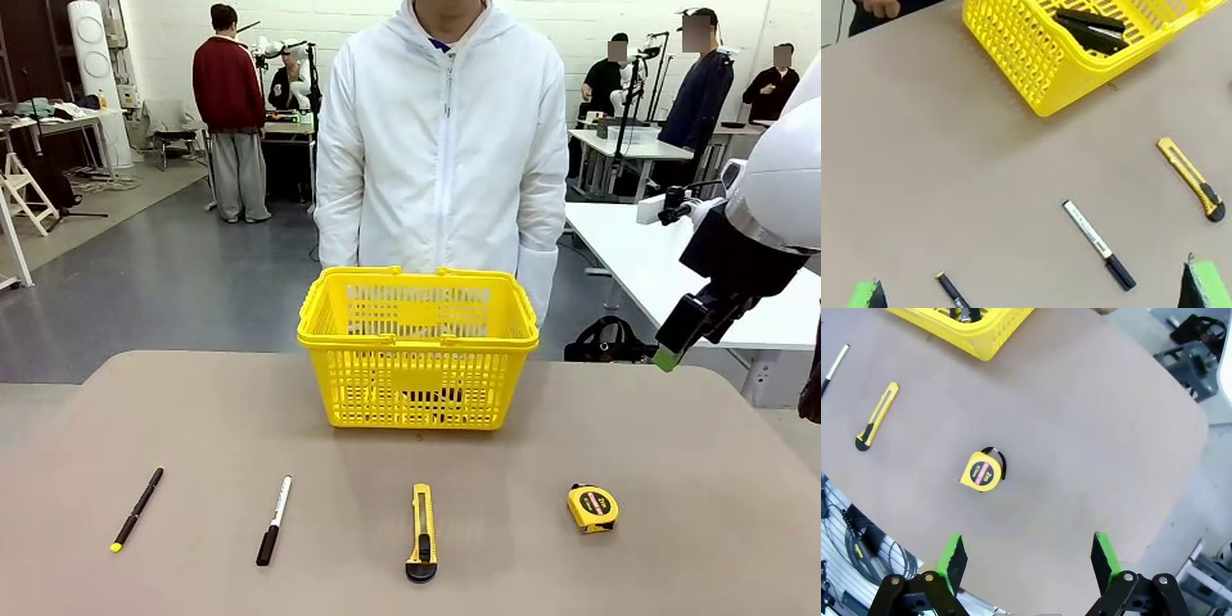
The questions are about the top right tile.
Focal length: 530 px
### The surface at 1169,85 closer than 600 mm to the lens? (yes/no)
No.

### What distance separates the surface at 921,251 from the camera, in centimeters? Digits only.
59.1

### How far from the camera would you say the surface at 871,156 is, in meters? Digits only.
0.618

